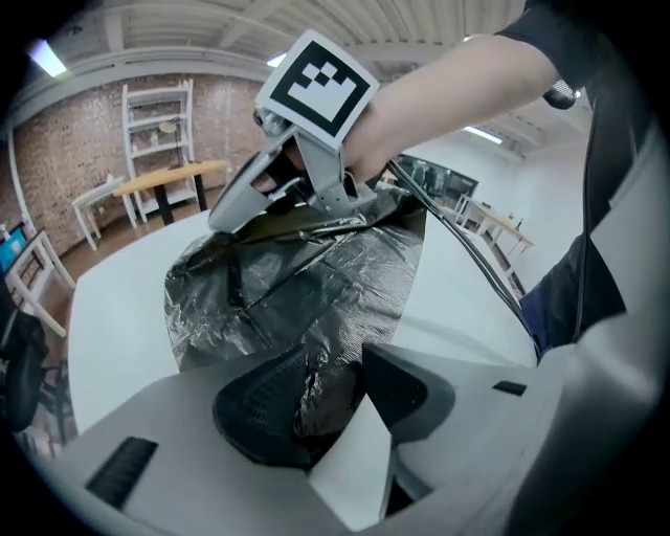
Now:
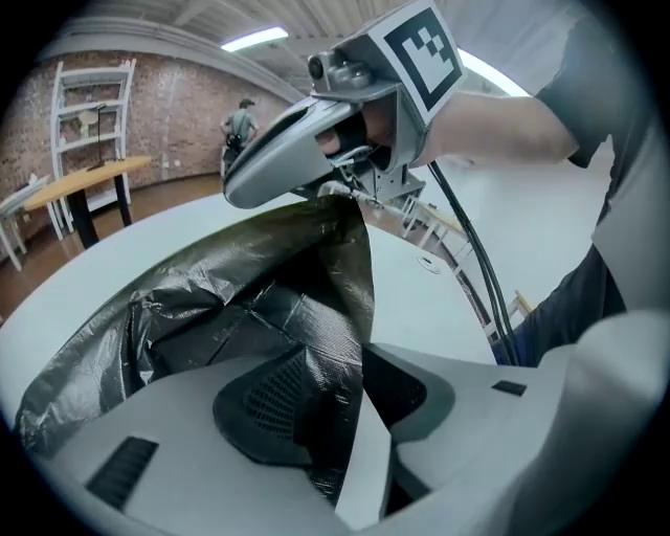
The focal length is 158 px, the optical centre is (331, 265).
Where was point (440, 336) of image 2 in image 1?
[467, 263]
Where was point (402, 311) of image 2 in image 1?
[441, 246]
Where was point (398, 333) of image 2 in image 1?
[438, 252]
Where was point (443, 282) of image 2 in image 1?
[475, 245]
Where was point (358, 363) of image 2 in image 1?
[416, 254]
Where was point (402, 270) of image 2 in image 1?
[443, 232]
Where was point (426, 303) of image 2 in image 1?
[459, 248]
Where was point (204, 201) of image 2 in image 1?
hidden
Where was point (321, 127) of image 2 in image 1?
moved
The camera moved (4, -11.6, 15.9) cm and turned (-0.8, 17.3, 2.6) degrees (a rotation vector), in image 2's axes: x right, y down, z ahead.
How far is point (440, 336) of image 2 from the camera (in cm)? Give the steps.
Match in image 1: (467, 263)
Lens distortion: too large to triangulate
Depth by eye ≈ 18.0 cm
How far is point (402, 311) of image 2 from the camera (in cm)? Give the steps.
Match in image 1: (441, 246)
Lens distortion: too large to triangulate
Depth by eye ≈ 19.8 cm
